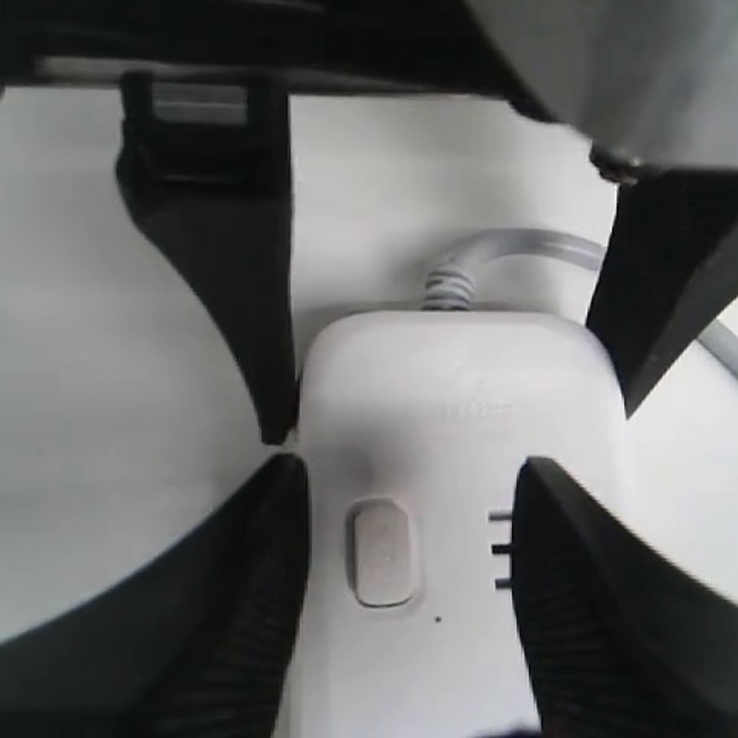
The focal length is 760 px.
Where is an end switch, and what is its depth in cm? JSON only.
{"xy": [382, 554], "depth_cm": 14.3}
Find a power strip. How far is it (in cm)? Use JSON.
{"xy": [452, 385], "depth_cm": 15.7}
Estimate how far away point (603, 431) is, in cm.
15.9
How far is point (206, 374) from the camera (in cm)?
17.8
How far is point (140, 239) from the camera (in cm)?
18.8
